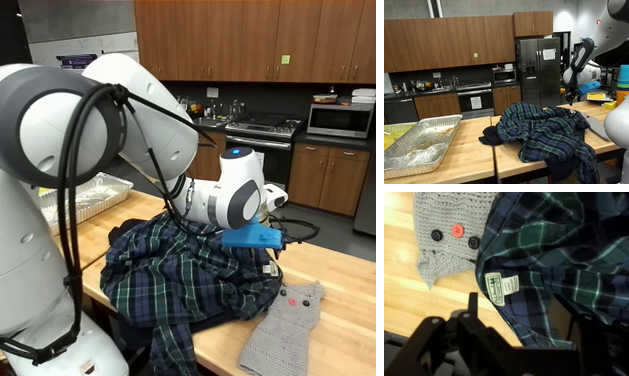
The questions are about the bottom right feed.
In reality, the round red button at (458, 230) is two centimetres wide.
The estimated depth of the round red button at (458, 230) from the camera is twenty-eight centimetres.
